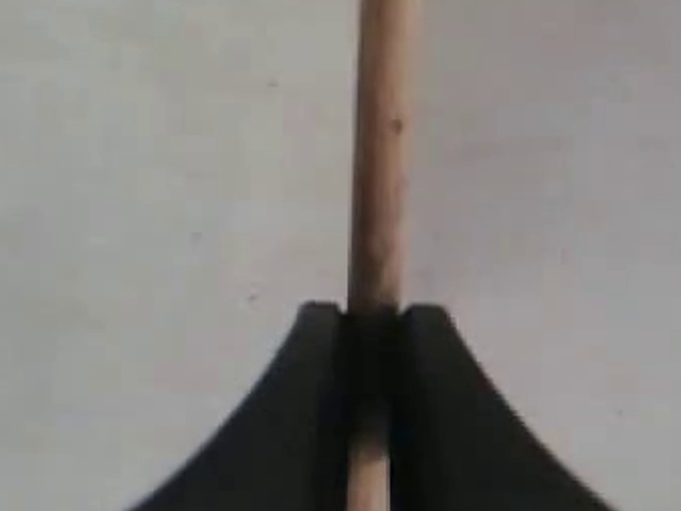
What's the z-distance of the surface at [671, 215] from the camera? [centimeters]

13.8 cm.

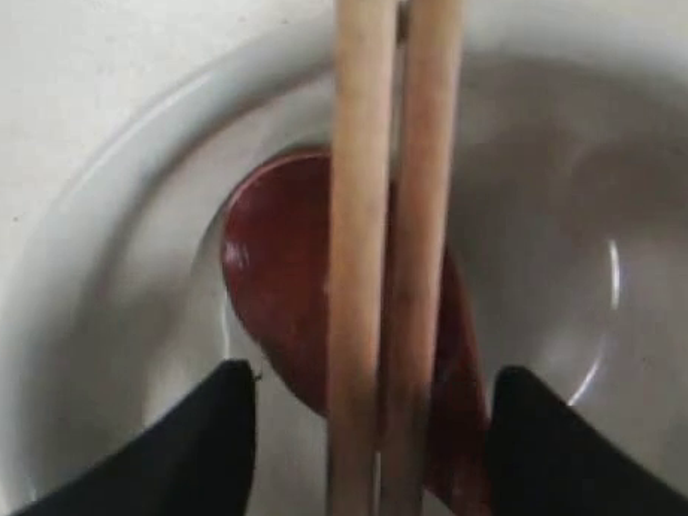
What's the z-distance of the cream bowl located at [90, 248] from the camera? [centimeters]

10.6 cm.

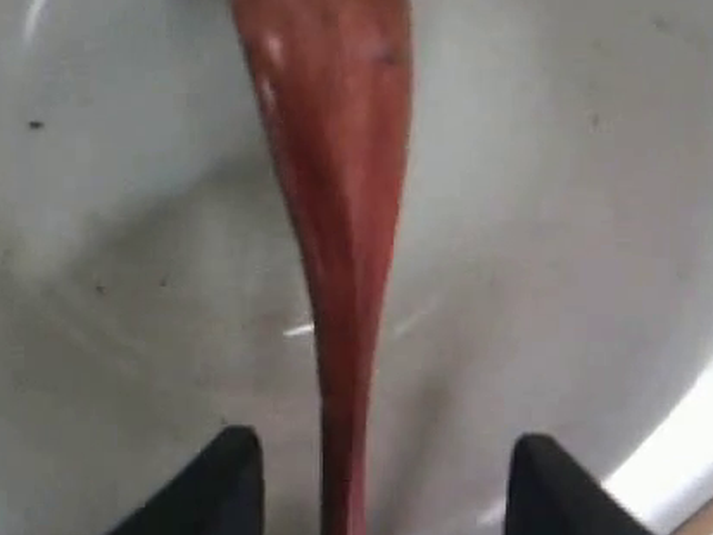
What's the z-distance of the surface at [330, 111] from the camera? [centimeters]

11.4 cm.

